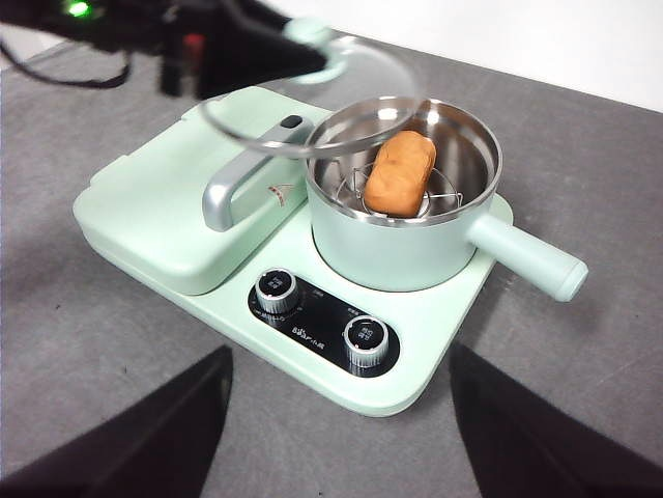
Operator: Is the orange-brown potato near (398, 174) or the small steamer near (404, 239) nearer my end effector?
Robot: the small steamer
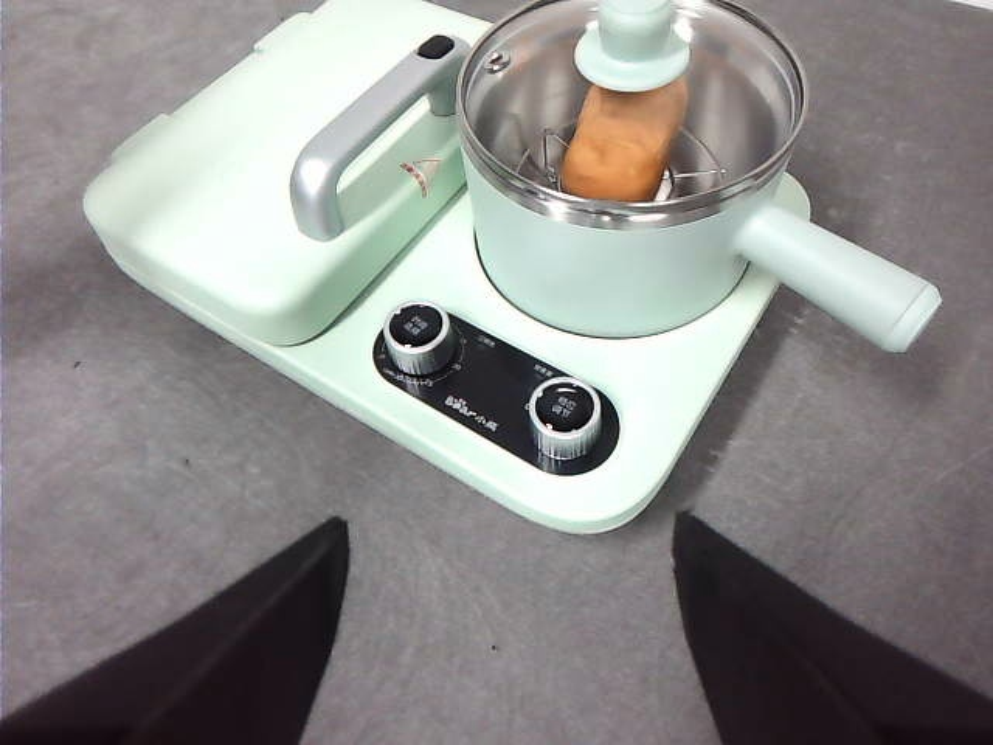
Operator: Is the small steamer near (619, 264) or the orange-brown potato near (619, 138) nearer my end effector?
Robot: the small steamer
